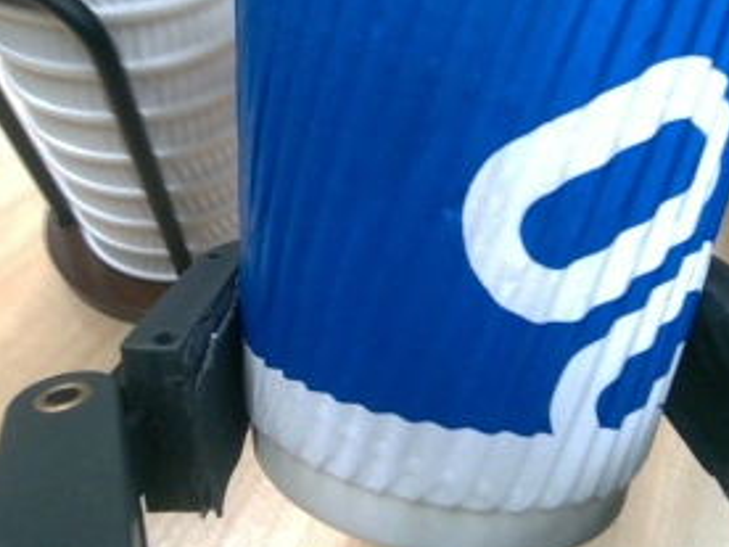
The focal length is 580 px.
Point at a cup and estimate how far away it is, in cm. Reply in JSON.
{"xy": [497, 83], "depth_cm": 4.9}
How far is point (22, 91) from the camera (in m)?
0.156
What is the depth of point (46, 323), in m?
0.210
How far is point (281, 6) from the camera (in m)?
0.054
